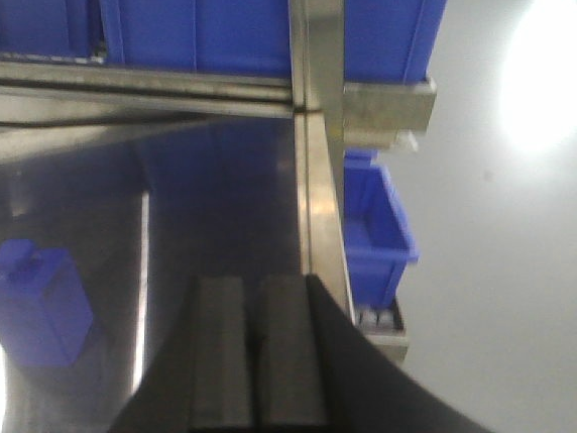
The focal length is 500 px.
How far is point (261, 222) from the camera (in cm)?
45.6
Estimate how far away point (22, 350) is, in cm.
33.4
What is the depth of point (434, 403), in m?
0.072
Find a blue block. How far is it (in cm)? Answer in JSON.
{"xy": [30, 299], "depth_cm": 30.2}
